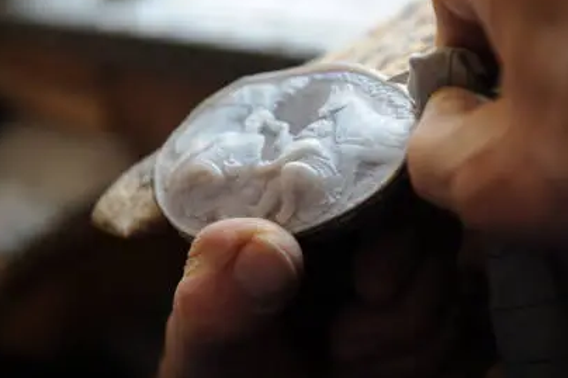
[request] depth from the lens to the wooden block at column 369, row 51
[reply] 34.9 centimetres, roughly.
